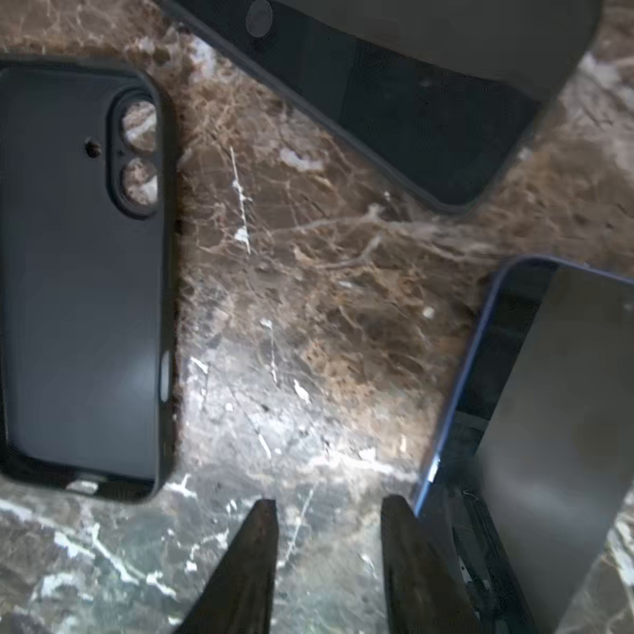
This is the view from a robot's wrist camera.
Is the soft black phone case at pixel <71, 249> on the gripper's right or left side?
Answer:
Left.
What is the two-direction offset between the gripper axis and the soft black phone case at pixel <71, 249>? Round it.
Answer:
Left by 4 in, up by 2 in.
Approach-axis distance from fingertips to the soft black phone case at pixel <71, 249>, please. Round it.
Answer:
3 in.
